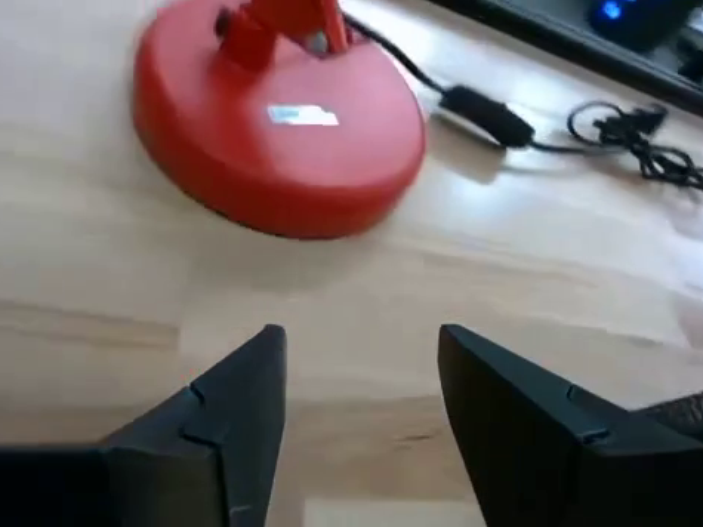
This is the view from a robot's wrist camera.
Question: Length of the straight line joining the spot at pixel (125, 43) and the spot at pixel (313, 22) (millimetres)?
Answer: 110 millimetres

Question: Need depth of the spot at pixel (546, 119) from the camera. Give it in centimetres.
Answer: 37.6 centimetres

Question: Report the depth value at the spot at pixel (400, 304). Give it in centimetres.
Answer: 22.3 centimetres

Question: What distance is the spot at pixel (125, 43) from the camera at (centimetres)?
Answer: 23.1 centimetres

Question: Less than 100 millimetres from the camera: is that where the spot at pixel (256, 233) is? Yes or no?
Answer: no

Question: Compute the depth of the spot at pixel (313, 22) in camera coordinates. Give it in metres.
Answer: 0.185 metres

